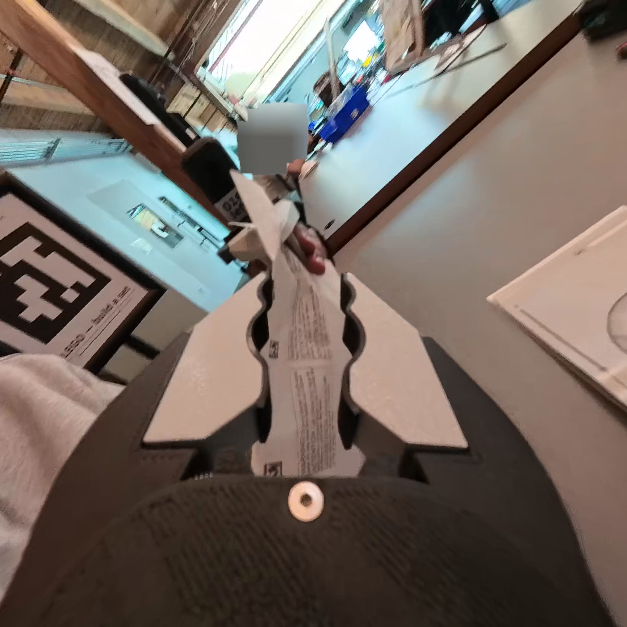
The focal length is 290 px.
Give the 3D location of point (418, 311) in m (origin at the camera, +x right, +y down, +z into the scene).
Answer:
(0.122, -0.004, 0.346)

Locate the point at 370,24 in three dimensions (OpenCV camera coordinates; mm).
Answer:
(917, -4757, 4569)

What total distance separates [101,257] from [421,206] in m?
0.599

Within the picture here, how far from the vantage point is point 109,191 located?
4120 mm

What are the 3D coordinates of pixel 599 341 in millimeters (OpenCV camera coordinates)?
(181, 17, 191)

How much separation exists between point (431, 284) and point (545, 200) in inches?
5.55

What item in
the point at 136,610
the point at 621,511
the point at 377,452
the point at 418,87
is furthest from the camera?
the point at 418,87

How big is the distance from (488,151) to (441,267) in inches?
9.60

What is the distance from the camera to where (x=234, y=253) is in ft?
0.707

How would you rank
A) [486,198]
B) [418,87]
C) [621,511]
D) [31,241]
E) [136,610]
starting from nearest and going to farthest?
[136,610], [621,511], [486,198], [31,241], [418,87]

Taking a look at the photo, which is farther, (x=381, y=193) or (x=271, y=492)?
(x=381, y=193)

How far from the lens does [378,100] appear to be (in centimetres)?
148.0

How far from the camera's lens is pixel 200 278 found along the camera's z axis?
457.8cm

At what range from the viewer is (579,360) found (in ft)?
0.628

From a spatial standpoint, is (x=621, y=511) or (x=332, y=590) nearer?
(x=332, y=590)

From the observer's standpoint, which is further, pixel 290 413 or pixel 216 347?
pixel 290 413

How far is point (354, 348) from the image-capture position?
4.13 inches

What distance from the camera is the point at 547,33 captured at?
49.6 cm

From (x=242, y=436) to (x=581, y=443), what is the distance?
21.1cm

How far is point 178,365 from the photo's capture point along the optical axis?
81 millimetres

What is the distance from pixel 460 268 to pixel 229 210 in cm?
26.7

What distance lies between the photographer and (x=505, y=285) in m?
0.281

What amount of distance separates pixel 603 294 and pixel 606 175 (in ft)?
0.501
